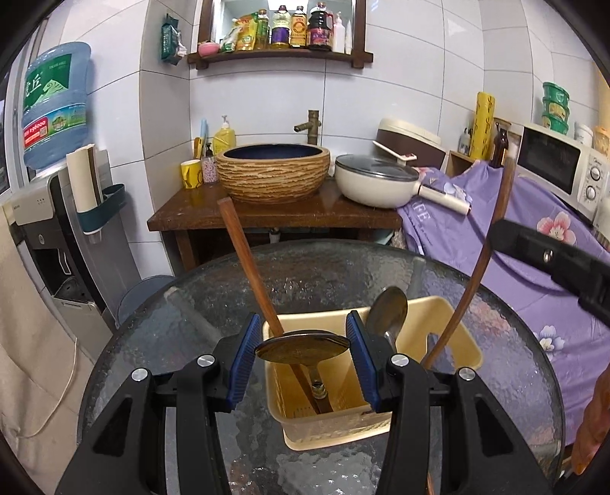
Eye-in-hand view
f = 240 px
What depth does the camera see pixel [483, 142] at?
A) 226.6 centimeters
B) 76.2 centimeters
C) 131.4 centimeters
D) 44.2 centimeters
B
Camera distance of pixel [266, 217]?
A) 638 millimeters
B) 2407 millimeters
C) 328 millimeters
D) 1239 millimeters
A
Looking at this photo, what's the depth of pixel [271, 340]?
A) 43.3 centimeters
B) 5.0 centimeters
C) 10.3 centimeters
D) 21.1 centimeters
C
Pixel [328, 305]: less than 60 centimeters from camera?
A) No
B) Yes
B
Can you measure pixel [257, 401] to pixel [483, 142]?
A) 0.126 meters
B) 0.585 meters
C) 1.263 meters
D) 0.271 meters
C
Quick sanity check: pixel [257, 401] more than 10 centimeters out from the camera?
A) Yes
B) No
A
